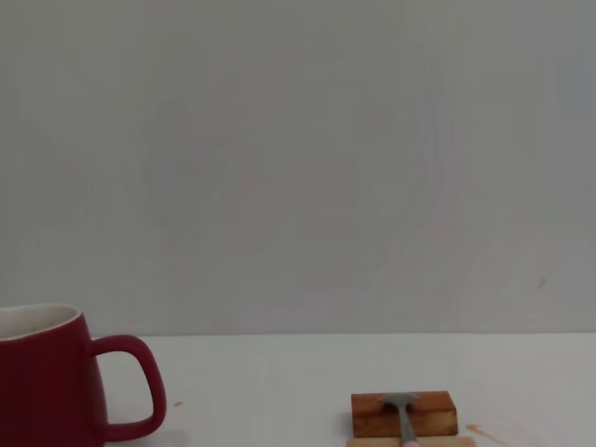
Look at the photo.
- the spot at column 482, row 207 range from camera (centimeters): 49.7
- depth at the cup at pixel column 56, row 382 (centimeters): 29.2
- the orange-brown block at pixel column 431, row 419 camera depth (centimeters): 33.5
- camera range to the spot at column 303, row 193 (centimeters): 51.6
- nearer of the spot at column 414, row 395 and the spot at column 382, row 130: spot at column 414, row 395
- nearer of the spot at column 119, row 288 and the spot at column 528, row 145: spot at column 528, row 145
- estimated depth of the spot at column 448, row 120 (centimeters): 48.5
